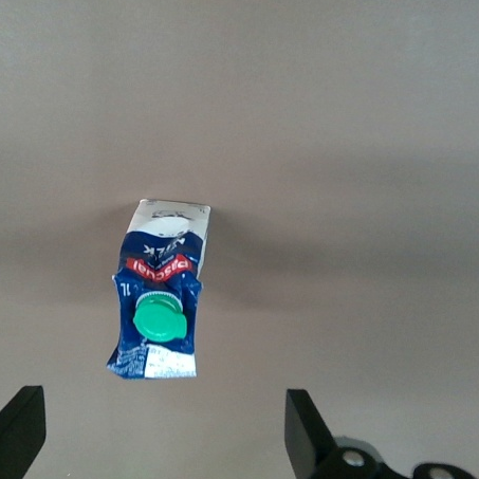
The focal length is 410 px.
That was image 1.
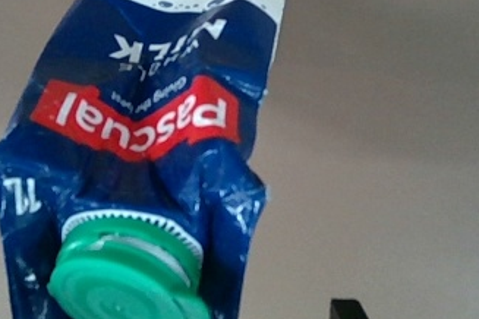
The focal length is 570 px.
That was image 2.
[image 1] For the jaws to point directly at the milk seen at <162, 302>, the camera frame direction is up.
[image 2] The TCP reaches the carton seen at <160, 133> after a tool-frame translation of 0.0 centimetres left, 5.6 centimetres up and 2.2 centimetres back.
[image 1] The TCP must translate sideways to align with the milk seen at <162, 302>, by 1.0 centimetres left.
